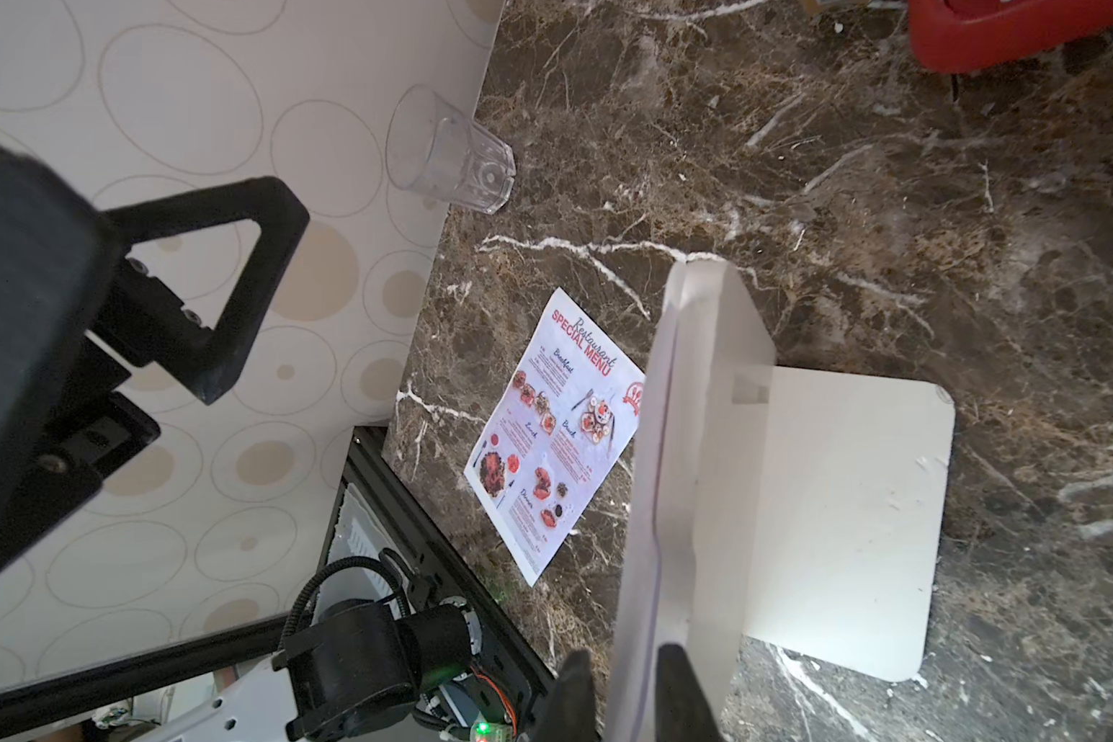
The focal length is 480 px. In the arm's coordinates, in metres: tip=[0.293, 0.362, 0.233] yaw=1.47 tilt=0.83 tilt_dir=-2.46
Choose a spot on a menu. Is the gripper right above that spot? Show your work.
Menu: pixel (561, 425)
Where the gripper would land: (626, 673)
Gap right in the image ≈ -0.237 m
Gap up in the image ≈ 0.056 m
Image right, in the arm's axes = (cos(yaw), sin(yaw)) = (cos(1.47), sin(1.47)) = (0.101, 0.995)
Image up, in the arm's axes = (-sin(yaw), cos(yaw)) = (-0.995, 0.101)
Move = gap right × image right + gap up × image up = -0.237 × (0.101, 0.995) + 0.056 × (-0.995, 0.101) = (-0.080, -0.230) m
New position = tip + move = (0.293, 0.362) + (-0.080, -0.230) = (0.213, 0.132) m
Distance to move = √((-0.080)² + (-0.230)²) = 0.244 m
Lined up (within 0.02 m)? 0.244 ≥ 0.02, so no
